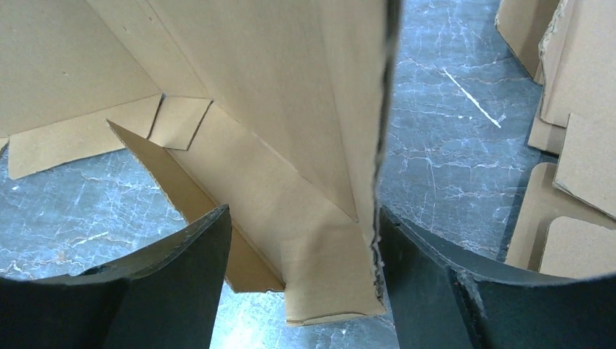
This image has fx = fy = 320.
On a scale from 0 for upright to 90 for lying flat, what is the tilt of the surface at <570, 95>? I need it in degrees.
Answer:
86°.
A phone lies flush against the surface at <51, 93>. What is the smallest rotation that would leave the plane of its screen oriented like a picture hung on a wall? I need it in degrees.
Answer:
5°.
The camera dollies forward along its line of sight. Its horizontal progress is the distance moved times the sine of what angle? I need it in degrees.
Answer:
28°.
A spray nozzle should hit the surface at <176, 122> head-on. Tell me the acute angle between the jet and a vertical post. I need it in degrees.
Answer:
2°.
